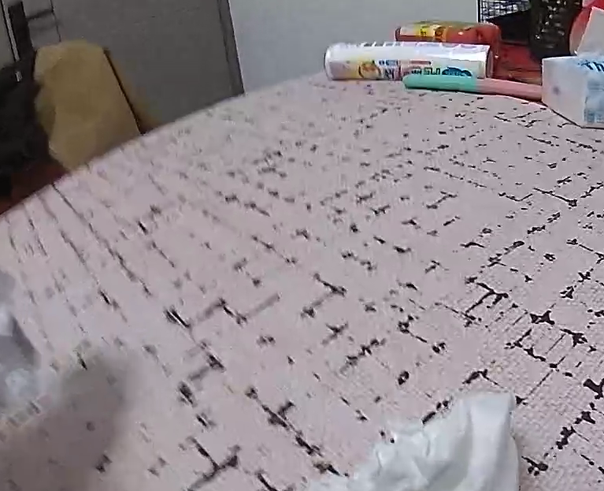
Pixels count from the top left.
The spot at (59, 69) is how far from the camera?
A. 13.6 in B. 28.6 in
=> B
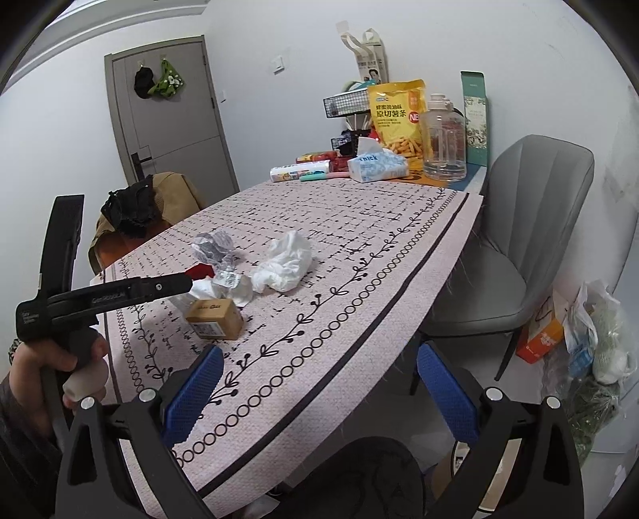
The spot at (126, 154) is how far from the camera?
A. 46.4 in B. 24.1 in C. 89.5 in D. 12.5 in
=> A
